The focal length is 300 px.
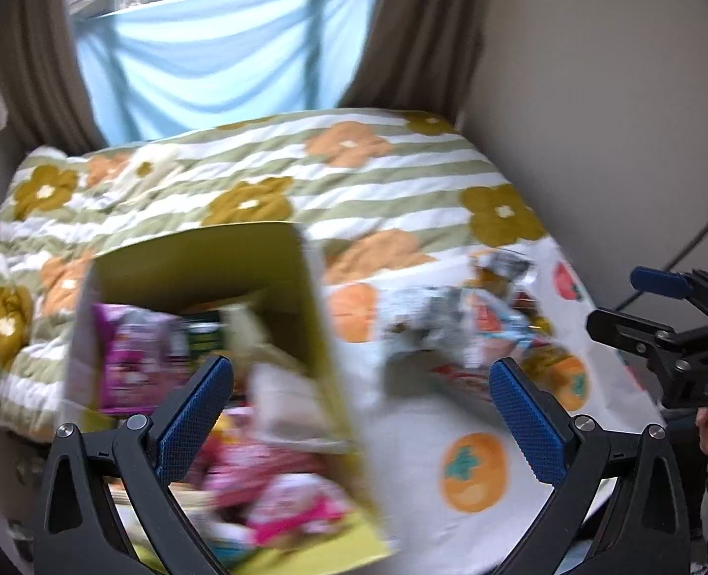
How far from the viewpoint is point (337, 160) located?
36.04 inches

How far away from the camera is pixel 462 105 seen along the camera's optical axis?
1.162 m

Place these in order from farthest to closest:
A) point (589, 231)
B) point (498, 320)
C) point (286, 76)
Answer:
point (286, 76) > point (589, 231) > point (498, 320)

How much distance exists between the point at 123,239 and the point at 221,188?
33.6 cm

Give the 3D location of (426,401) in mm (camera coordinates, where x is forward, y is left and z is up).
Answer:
(316, -81, -129)

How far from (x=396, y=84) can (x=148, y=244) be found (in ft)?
4.176

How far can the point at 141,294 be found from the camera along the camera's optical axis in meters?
0.279

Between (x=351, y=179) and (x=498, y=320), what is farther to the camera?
(x=351, y=179)

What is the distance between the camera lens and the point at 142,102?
90.1 cm

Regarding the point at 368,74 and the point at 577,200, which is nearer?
the point at 577,200

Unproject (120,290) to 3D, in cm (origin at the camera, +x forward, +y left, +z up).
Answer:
(26.3, 26.0, -0.5)

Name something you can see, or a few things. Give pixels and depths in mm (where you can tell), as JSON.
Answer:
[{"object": "striped flowered duvet", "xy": [363, 193], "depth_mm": 834}, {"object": "open yellow-green box", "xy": [309, 316]}]

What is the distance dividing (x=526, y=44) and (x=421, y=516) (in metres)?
1.375

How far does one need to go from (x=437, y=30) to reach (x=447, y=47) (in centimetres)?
9.1

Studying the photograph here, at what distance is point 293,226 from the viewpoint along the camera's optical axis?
28.8cm

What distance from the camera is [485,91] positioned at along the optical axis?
1.007 m

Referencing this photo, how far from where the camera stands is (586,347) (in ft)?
1.175

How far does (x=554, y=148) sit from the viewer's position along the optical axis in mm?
813
